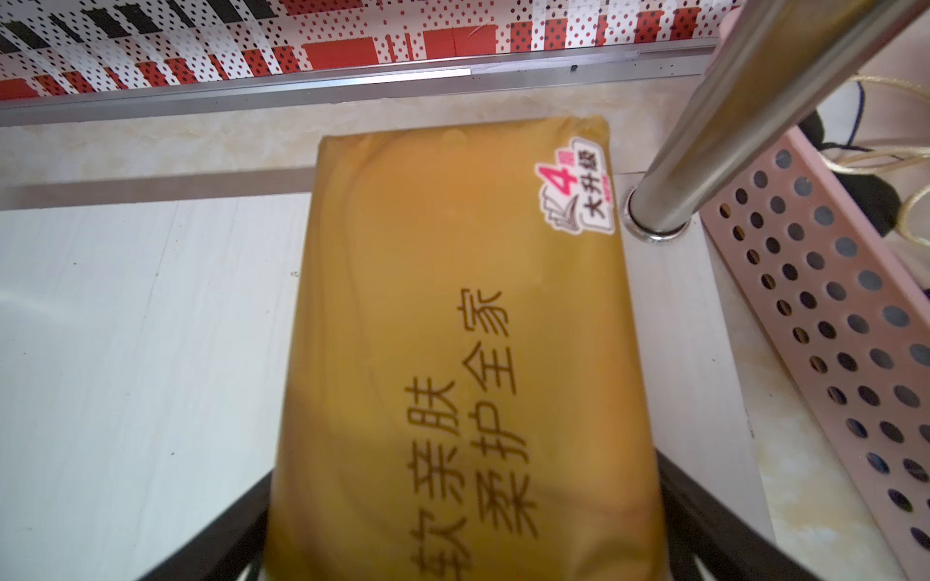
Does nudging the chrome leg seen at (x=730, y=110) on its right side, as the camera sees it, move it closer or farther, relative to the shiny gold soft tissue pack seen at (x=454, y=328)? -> closer
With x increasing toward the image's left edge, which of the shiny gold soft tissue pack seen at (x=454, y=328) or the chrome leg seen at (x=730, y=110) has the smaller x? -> the chrome leg
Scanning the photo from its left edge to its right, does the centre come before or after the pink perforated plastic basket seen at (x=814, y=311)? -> before
